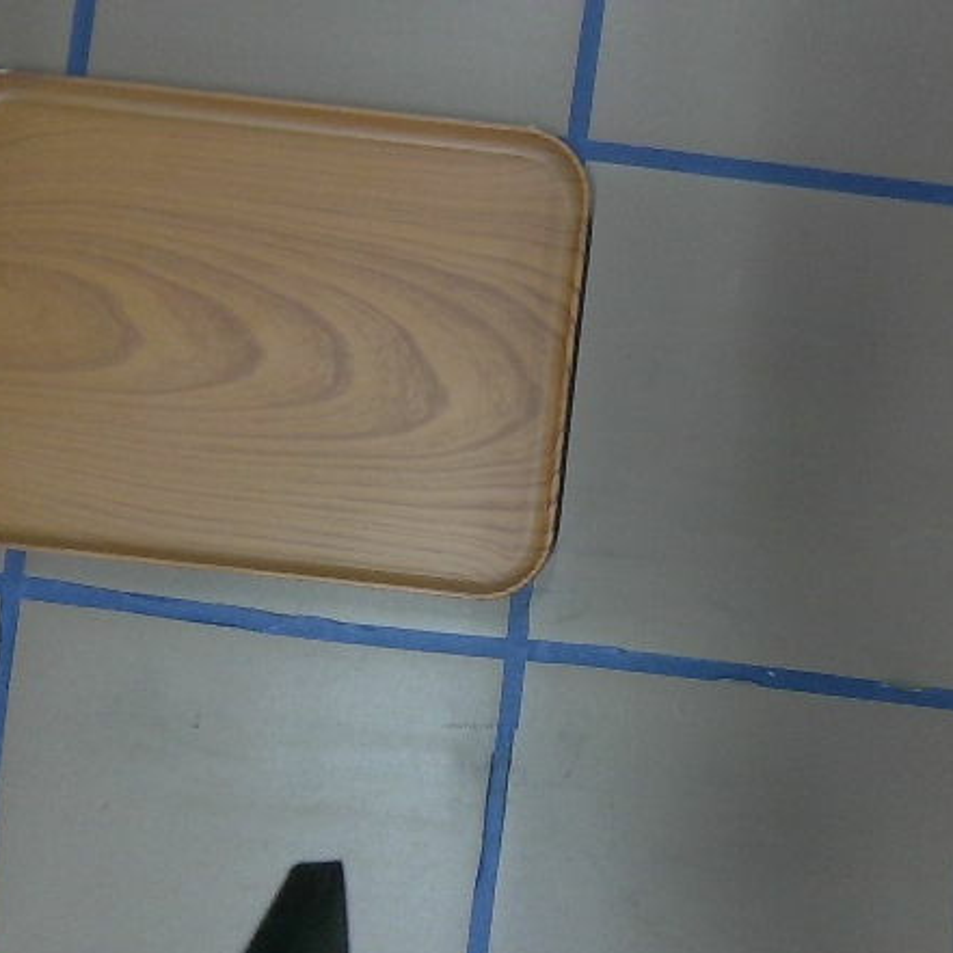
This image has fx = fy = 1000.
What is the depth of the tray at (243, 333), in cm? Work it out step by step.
Physical span ~ 22.3 cm
Edge pixels: (220, 565), (271, 101)
Span in the image = sqrt((271 - 220)**2 + (565 - 101)**2) = 467 px
Distance = focal length * physical span / span in the image = 1000 * 22.3 / 467 = 47.8 cm
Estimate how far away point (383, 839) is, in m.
0.48
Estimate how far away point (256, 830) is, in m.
0.48
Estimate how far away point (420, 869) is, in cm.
48.3
